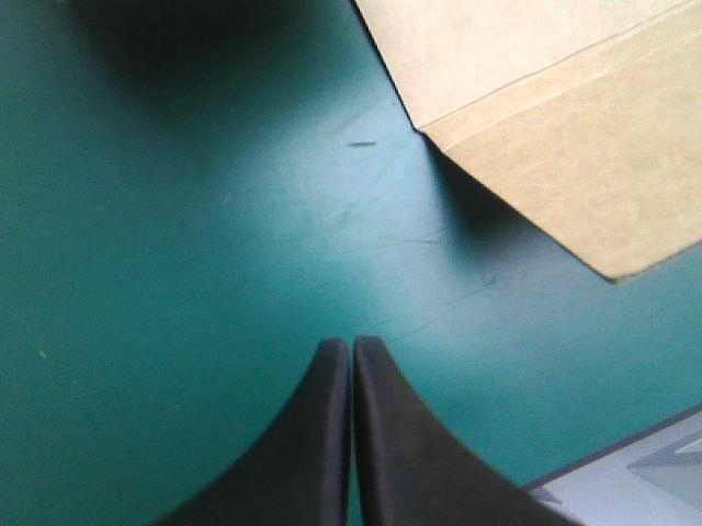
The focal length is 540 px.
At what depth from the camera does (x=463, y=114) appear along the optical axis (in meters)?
0.19

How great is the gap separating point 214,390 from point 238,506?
127 mm

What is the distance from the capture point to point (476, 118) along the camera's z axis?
7.39 inches

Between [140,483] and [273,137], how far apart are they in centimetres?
12.4

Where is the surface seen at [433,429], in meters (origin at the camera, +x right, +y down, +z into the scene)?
(0.013, 0.029, 0.080)

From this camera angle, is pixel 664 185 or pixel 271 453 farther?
pixel 664 185

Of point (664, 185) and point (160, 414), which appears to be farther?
point (160, 414)

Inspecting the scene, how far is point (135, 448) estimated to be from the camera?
181 mm

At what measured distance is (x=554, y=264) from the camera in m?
0.19

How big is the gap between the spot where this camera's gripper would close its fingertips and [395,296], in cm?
6.7

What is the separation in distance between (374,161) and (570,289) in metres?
0.08

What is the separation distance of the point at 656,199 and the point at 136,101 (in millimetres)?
160

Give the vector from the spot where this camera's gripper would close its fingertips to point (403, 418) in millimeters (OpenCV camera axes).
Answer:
(7, -4, -37)

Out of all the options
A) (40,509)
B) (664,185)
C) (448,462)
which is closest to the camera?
(448,462)

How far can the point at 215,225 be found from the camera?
18.5 cm

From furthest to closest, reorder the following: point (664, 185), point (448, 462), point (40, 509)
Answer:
point (40, 509), point (664, 185), point (448, 462)

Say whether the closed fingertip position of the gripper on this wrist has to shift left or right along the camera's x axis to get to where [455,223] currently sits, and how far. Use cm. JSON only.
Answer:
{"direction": "right", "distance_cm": 3.6}

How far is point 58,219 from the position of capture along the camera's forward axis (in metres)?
0.18

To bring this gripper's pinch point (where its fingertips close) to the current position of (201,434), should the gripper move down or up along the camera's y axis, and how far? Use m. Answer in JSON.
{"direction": "down", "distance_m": 0.035}

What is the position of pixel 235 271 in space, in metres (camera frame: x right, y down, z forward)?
(-0.038, 0.012, 0.184)

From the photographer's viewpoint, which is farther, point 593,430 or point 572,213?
point 593,430

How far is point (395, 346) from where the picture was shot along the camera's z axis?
18.4cm

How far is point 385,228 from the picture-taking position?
0.609 feet

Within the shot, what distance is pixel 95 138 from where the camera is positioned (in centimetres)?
18.7

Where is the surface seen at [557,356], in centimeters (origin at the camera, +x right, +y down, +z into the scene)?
(7.1, 4.1, 18.4)

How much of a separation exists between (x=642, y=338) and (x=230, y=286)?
14.0 centimetres

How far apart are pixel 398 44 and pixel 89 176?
115 mm
